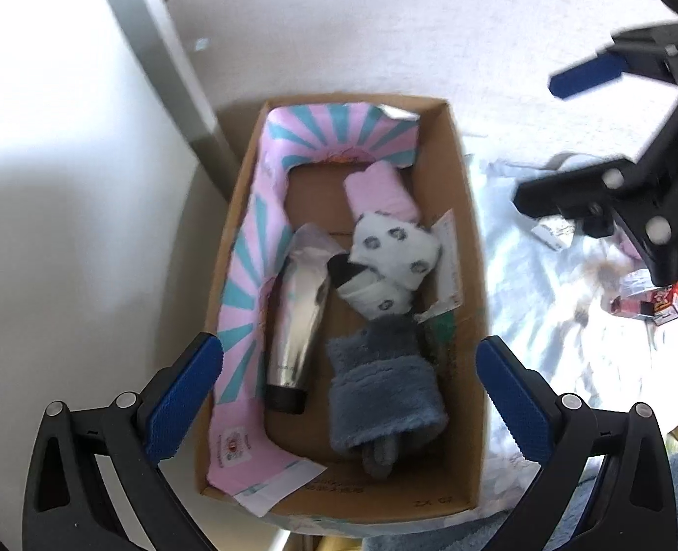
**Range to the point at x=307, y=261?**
~25.9 centimeters

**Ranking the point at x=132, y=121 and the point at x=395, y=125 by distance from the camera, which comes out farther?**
The point at x=395, y=125

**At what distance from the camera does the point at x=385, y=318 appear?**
~22.8 centimeters

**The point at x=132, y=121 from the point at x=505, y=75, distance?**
~30.4 centimeters

